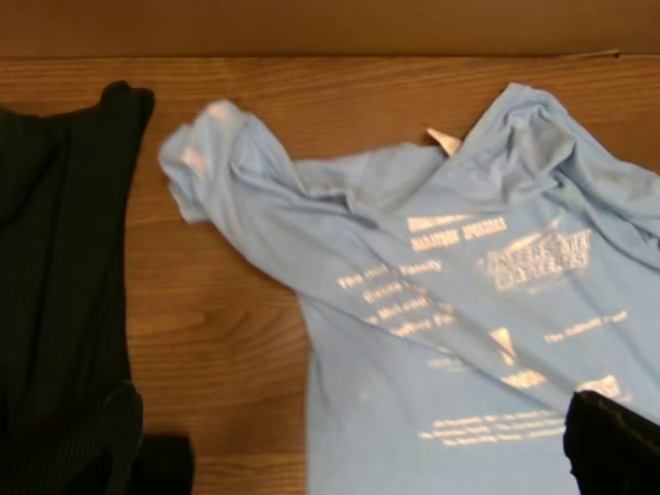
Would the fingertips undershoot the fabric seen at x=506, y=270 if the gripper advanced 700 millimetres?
no
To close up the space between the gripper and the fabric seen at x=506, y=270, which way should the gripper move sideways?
right
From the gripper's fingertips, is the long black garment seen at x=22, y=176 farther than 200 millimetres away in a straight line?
yes
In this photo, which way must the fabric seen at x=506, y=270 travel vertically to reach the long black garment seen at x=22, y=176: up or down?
up
